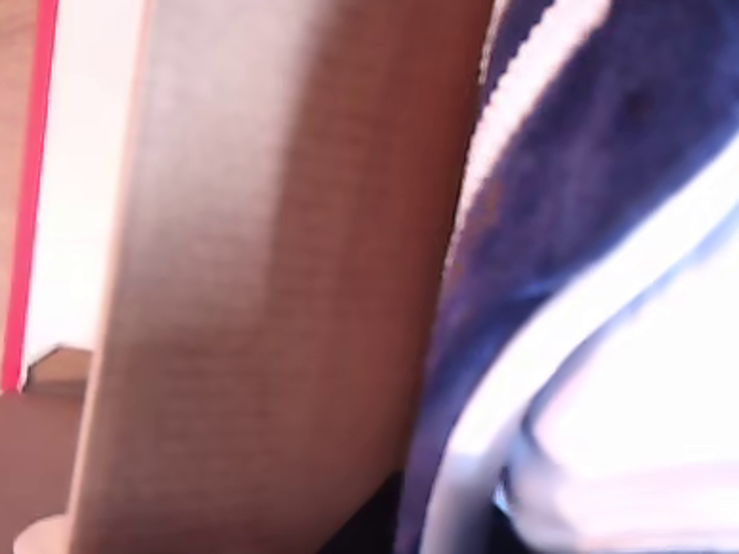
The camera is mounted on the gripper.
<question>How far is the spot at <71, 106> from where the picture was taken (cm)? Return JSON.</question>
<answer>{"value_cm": 33.4}</answer>
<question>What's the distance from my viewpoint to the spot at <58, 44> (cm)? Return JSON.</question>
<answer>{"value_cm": 32.9}</answer>
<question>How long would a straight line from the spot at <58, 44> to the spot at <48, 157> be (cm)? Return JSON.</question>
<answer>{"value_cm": 4.2}</answer>
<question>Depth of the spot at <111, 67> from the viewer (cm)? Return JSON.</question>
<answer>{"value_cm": 33.1}</answer>
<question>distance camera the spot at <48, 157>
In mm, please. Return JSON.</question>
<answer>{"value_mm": 339}</answer>
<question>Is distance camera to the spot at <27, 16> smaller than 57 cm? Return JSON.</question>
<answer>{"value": true}</answer>
